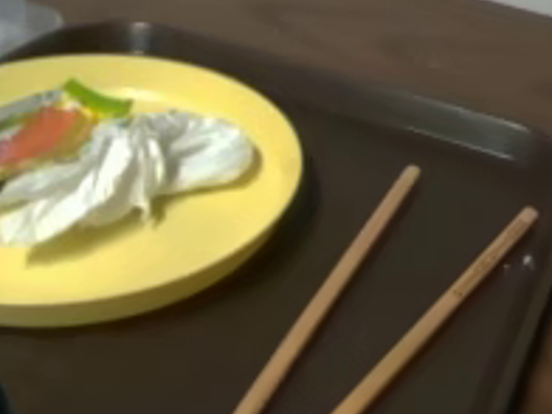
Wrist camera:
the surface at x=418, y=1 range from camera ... 608 mm
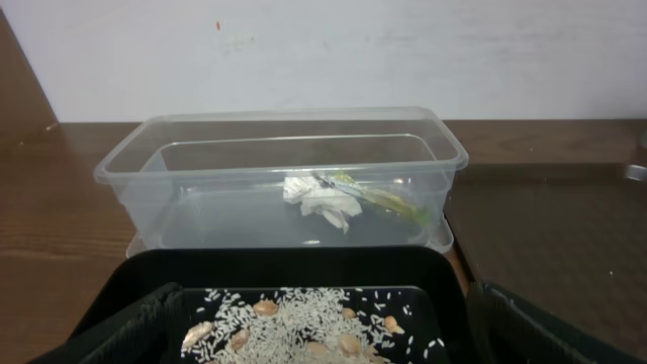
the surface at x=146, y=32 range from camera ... 527 mm
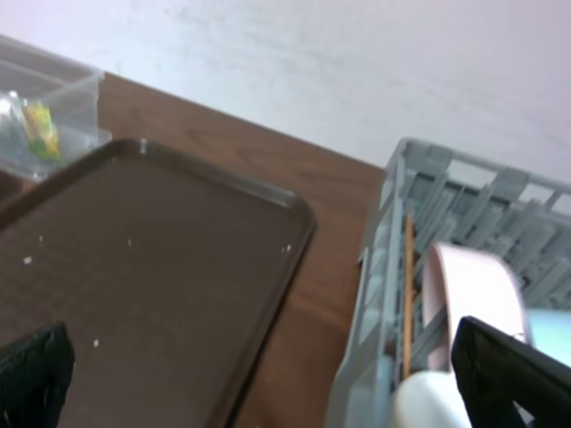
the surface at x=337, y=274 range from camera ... 433 mm
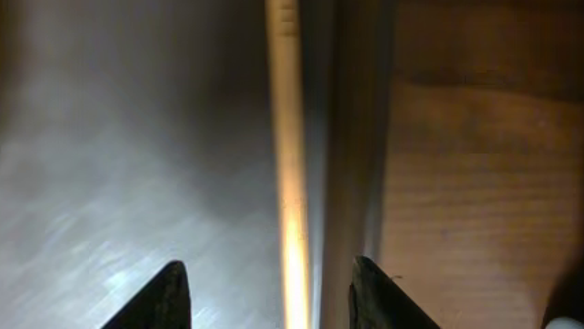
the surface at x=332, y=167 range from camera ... 145 mm
